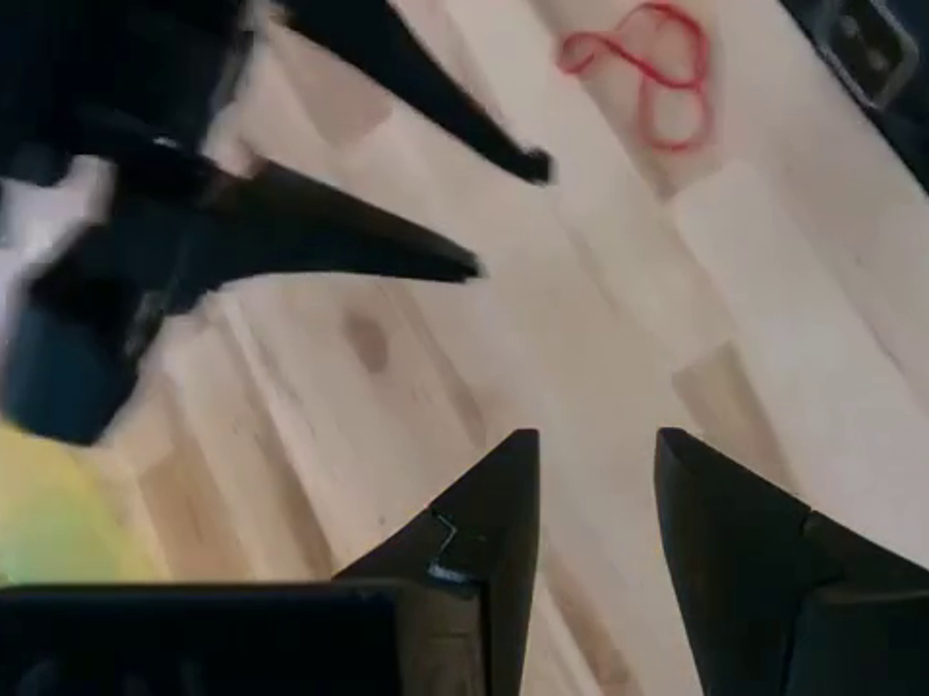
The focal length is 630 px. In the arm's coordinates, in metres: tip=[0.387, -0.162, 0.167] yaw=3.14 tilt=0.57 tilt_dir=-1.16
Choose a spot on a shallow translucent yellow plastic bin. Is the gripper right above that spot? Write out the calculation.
Shallow translucent yellow plastic bin: pixel (26, 528)
Spot straight below the gripper: (677, 461)
Gap right in the picture ≈ -0.292 m
Gap up in the picture ≈ -0.029 m
Picture right, in the arm's axes = (cos(yaw), sin(yaw)) = (cos(3.14), sin(3.14)) = (-1.000, 0.002)
Picture up, in the arm's axes = (-sin(yaw), cos(yaw)) = (-0.002, -1.000)
Move = gap right × picture right + gap up × picture up = -0.292 × (-1.000, 0.002) + (-0.029) × (-0.002, -1.000) = (0.292, 0.028) m
Goal = tip + move = (0.387, -0.162) + (0.292, 0.028) = (0.679, -0.134) m
Length of the move = √(0.292² + 0.028²) = 0.293 m
Lined up (within 0.02 m)? 0.293 ≥ 0.02, so no
